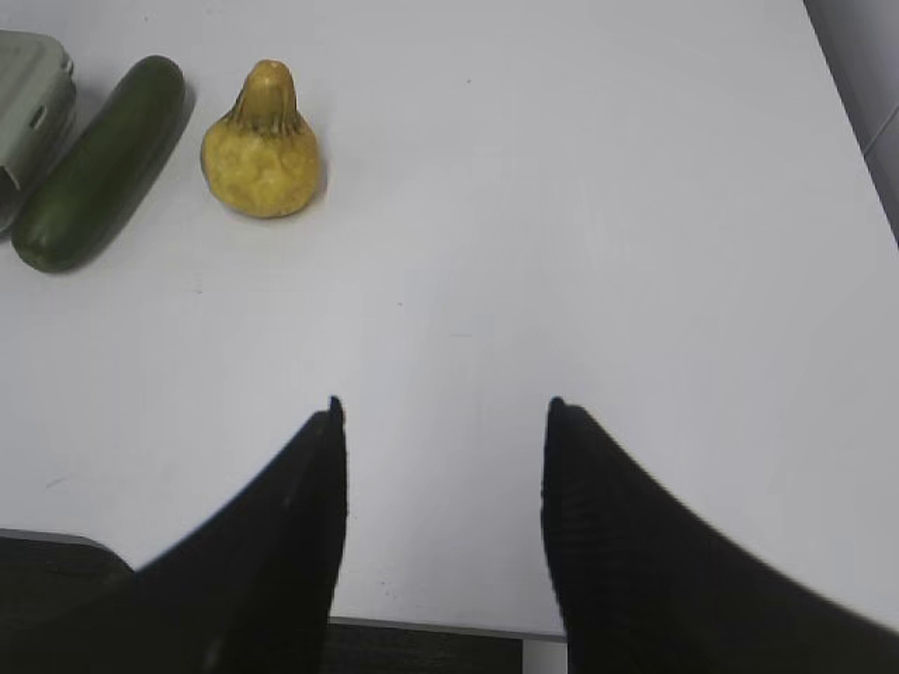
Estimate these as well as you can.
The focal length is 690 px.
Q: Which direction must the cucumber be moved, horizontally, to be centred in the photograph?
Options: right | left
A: right
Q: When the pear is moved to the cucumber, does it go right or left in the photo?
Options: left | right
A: left
